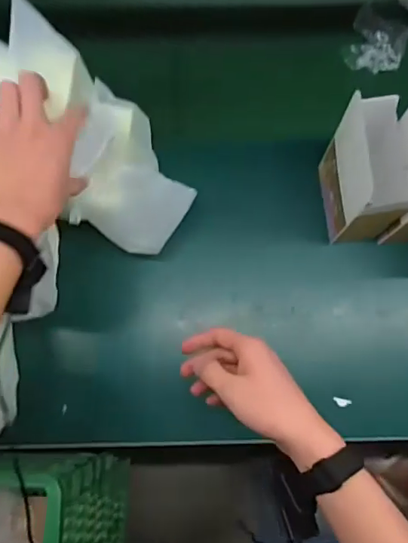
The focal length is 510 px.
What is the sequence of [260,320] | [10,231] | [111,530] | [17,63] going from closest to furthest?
[10,231]
[17,63]
[260,320]
[111,530]

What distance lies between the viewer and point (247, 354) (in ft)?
1.549

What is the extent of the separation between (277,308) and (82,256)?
28.4 cm

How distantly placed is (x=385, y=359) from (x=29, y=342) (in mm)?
517

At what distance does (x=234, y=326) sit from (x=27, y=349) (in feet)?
0.953

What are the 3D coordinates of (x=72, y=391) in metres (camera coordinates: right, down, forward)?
(-0.185, 0.170, 0.731)

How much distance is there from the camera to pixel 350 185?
60.2 centimetres

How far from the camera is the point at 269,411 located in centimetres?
43.7

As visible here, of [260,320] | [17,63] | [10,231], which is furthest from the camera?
[260,320]

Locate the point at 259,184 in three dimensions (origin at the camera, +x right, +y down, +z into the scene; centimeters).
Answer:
(8.0, -12.4, 73.7)

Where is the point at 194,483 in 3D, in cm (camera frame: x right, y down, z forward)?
(-1.9, 43.3, 104.3)

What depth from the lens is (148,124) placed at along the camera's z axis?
724 millimetres

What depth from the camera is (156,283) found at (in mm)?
743

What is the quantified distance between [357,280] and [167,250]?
0.280 metres

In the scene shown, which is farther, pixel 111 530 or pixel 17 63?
pixel 111 530

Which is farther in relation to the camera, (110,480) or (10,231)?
(110,480)

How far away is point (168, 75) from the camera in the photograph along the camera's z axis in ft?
2.453

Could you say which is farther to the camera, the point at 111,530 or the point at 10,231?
the point at 111,530

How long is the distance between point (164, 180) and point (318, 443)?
0.387 m

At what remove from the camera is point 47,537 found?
2.001ft

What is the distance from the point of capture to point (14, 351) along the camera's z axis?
728mm

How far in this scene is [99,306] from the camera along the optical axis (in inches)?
29.18
